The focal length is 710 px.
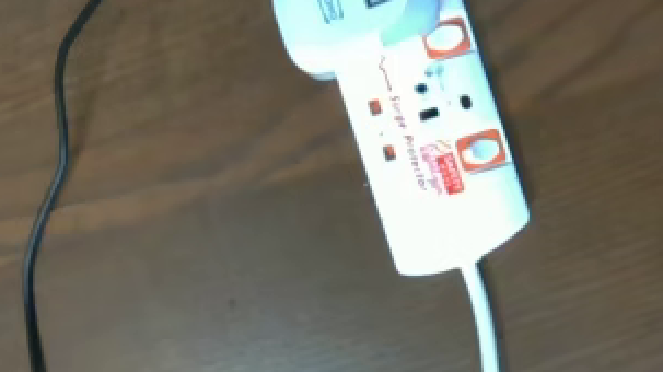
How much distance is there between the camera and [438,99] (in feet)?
1.10

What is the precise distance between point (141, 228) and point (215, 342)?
0.07 meters

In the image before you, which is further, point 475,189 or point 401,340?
point 401,340

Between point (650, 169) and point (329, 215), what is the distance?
152mm

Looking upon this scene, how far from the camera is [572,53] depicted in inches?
13.96

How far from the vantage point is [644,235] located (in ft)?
1.14

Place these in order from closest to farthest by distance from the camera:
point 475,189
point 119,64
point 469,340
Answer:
point 475,189 → point 469,340 → point 119,64

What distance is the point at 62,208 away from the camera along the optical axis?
0.38 m

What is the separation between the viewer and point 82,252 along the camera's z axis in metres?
0.38

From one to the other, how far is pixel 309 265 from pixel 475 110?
11.2cm

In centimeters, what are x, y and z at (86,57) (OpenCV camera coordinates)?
(-13.5, -7.0, 38.4)

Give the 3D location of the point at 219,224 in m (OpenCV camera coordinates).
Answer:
(-0.060, 0.021, 0.373)

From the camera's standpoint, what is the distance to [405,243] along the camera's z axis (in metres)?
0.34

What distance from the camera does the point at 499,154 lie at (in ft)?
1.10

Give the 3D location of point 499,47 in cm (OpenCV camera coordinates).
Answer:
(8.0, -6.6, 35.8)

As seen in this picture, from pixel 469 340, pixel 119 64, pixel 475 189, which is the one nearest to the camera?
pixel 475 189

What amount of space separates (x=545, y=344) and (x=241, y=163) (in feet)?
0.58

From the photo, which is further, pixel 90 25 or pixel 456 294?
pixel 90 25

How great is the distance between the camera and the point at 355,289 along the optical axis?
1.193 ft

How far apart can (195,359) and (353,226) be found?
0.11 meters

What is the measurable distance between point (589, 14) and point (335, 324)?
19.2 cm

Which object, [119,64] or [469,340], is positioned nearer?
[469,340]

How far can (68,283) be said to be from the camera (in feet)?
1.26
